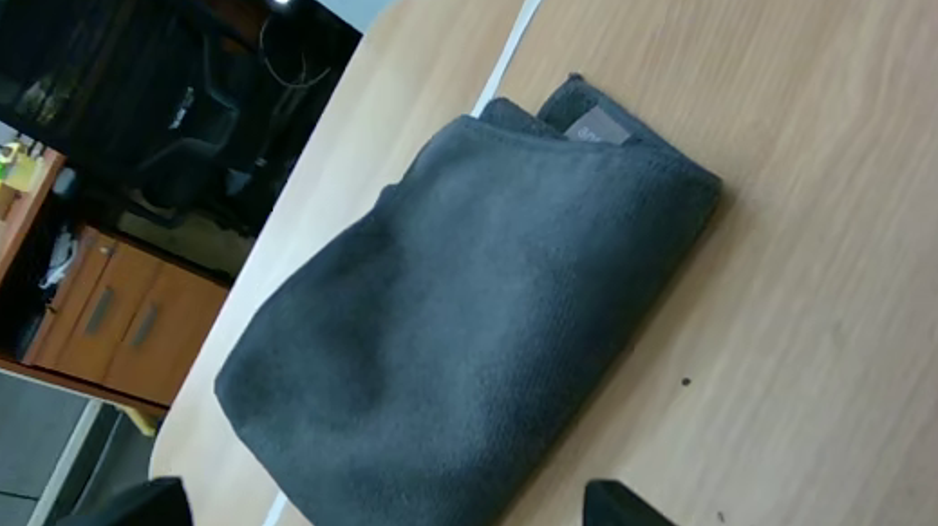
At its longest, the towel located at [445, 333] measures roughly 23.3 cm.
